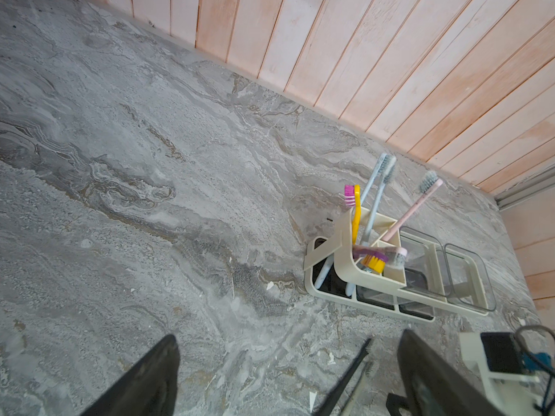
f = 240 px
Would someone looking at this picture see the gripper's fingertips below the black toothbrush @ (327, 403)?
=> no
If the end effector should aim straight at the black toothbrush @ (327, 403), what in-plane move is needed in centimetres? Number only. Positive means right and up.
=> (+4.7, -24.1)
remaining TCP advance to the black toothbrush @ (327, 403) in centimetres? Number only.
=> 9.6
